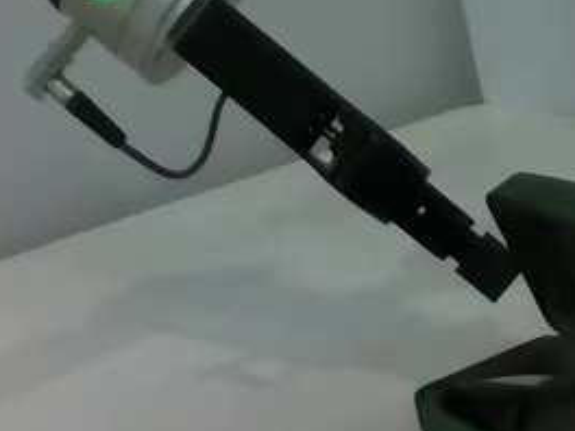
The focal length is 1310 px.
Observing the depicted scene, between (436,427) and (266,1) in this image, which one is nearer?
(436,427)

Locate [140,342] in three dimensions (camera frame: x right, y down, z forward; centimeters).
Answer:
(-7.0, 6.1, 64.4)

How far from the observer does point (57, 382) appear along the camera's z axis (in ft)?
2.023

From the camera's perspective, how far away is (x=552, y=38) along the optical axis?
2.881 feet

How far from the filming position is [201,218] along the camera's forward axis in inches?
32.71

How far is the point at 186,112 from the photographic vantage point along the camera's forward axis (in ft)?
2.911

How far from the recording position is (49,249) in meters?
0.835

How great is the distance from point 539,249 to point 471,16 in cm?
54.7

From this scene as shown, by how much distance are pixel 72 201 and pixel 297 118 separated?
1.471ft

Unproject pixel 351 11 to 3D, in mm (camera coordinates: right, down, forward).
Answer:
(46, -145, 933)

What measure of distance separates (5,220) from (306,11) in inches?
9.82

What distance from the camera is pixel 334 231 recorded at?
749 mm

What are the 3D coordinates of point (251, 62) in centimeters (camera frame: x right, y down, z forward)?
(-1.2, -5.1, 43.7)

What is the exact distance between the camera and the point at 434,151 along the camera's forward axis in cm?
87.5

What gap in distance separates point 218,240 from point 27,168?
14.8cm

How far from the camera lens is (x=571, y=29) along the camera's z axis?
85.4 centimetres

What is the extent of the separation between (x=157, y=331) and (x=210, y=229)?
0.162 metres

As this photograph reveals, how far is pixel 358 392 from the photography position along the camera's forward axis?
0.538 metres

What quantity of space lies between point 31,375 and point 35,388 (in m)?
0.018
